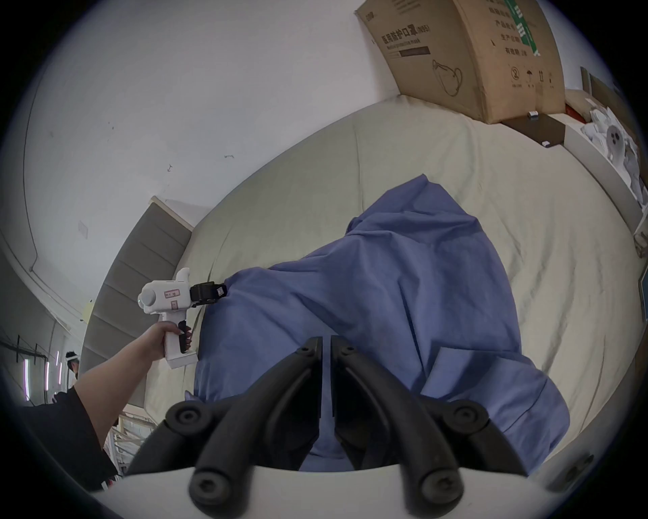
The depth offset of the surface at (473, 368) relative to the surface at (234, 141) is -0.662 m.
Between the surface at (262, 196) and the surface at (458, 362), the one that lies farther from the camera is the surface at (262, 196).
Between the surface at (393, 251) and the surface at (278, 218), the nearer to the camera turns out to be the surface at (393, 251).
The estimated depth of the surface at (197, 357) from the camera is 0.345 m.
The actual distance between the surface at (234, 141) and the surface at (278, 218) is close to 0.681 m.
